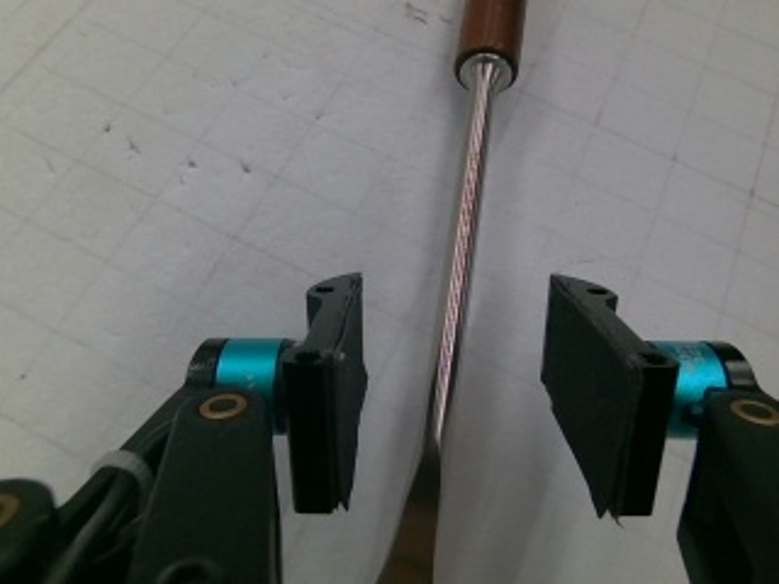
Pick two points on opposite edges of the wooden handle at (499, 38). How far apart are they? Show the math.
Actual span: about 1.6 cm
Opposite edges: (462, 34), (520, 41)
Span in the image = sqrt((520 - 462)^2 + (41 - 34)^2) = 58 px
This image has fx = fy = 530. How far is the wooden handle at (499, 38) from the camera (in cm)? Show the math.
Depth = focal length * actual span / span in the image = 530 * 1.6 / 58 = 14.6 cm
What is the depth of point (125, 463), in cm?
6.3
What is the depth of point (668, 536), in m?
0.117
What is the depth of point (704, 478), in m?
0.066
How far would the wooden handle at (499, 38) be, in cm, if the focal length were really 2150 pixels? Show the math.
Depth = focal length * actual span / span in the image = 2150 * 1.6 / 58 = 59.3 cm
